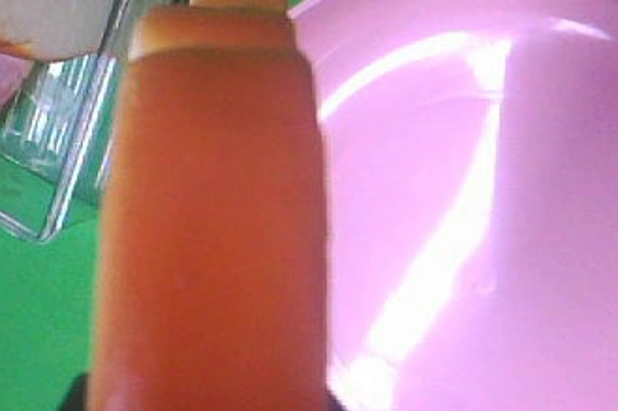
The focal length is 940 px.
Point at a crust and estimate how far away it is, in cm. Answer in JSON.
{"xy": [209, 319], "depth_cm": 7.8}
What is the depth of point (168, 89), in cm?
8.6
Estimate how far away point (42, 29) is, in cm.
29.3
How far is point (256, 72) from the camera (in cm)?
8.8
